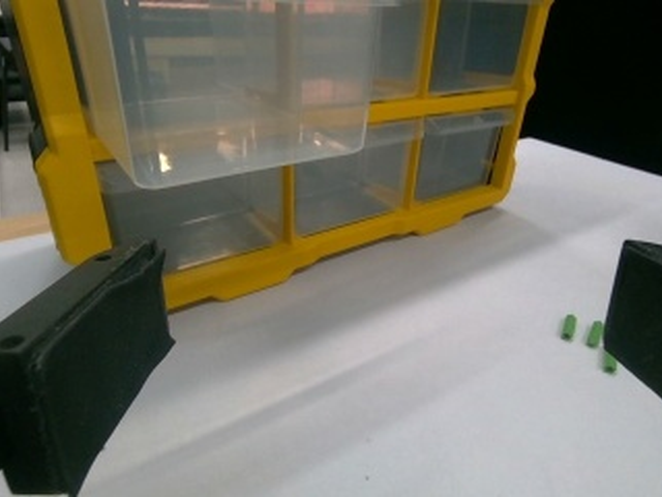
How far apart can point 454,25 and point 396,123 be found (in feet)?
0.296

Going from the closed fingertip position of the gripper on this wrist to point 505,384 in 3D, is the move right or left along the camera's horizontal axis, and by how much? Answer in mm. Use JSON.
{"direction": "right", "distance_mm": 89}

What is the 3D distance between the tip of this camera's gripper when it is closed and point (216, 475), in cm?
14.6

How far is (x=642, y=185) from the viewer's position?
21.49 inches

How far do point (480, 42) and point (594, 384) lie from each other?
0.274 m

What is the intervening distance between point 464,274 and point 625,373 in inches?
5.08

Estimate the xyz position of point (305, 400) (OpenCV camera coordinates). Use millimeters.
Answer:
(-14, 81, 239)

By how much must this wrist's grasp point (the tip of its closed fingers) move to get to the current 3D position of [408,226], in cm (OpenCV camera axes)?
(5.6, -2.1, 28.1)

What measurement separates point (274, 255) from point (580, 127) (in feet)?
3.245

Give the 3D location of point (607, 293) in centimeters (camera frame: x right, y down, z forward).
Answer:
(21.5, 3.5, 34.4)

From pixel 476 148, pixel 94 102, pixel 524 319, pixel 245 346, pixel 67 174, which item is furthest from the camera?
pixel 476 148

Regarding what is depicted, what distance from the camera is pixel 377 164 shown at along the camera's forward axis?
1.175 ft

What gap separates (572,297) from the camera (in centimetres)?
34.0

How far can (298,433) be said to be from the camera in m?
0.221

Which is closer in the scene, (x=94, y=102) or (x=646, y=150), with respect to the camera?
(x=94, y=102)

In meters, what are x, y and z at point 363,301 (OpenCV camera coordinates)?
(0.023, 0.038, 0.321)

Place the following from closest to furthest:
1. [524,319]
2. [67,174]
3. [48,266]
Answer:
[67,174], [524,319], [48,266]

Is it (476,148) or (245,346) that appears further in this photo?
(476,148)

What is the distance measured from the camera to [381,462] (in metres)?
0.208

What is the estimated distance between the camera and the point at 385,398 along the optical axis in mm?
243

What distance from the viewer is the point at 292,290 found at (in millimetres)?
328

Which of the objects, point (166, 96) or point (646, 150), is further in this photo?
point (646, 150)

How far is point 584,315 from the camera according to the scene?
31.9 cm

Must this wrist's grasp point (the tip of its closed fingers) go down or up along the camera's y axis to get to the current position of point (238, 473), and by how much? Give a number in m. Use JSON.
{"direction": "down", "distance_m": 0.098}

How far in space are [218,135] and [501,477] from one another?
200 millimetres

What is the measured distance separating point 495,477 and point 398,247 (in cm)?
21.5

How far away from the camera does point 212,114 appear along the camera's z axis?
0.632 ft
